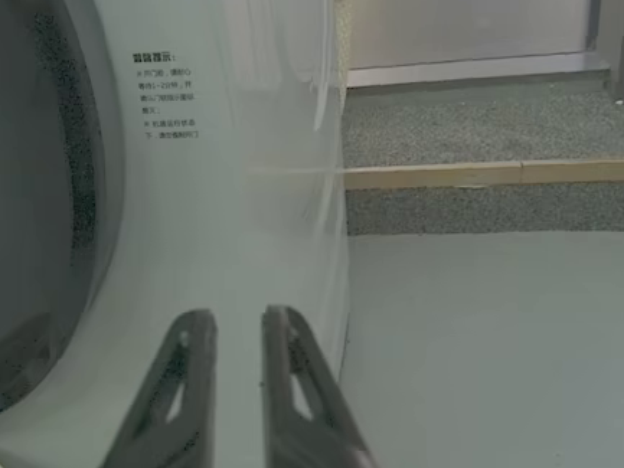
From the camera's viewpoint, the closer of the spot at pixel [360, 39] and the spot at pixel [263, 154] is the spot at pixel [263, 154].
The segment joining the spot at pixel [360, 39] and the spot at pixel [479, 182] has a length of 0.44 metres.
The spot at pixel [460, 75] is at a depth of 1.35 metres.
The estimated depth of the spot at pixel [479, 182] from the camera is 1.13 metres.
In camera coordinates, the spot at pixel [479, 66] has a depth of 1.37 metres.
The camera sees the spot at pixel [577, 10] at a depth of 1.37 metres.
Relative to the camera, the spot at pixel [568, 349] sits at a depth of 0.91 metres.
